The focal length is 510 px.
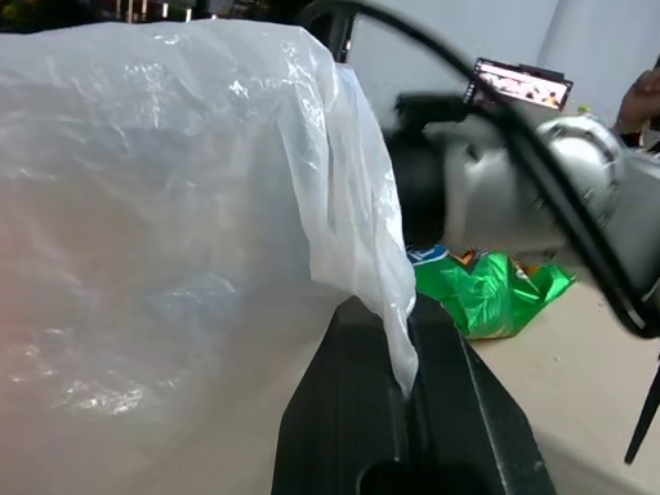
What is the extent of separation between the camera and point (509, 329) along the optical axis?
334 millimetres

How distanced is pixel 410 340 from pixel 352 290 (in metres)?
0.013

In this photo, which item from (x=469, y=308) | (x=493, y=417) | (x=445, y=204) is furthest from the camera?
(x=469, y=308)

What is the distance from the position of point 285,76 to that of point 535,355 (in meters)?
0.288

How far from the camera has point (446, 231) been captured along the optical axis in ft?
0.635

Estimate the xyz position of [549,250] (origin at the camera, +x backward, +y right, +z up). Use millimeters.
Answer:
(-197, 85, -1)

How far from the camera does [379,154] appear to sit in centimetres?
8.5

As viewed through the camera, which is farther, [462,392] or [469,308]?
[469,308]

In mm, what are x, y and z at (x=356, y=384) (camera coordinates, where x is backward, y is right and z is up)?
(-62, 3, -17)

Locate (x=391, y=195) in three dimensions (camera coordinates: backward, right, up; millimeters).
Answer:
(-81, 10, 8)

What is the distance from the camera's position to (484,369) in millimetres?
68

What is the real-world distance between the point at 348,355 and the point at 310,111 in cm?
4.4

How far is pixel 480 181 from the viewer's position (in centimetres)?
18.0

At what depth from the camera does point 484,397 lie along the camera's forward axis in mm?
62

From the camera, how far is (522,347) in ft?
1.080

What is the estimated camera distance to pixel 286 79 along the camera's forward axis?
0.092 meters

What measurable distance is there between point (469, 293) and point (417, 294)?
24.5 cm

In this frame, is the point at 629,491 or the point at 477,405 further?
the point at 629,491

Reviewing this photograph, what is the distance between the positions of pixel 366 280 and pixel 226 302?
3.4 centimetres

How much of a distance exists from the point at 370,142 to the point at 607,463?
23.4 centimetres

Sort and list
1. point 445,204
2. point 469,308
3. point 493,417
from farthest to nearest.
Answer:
point 469,308 > point 445,204 > point 493,417

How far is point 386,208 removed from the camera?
79 millimetres
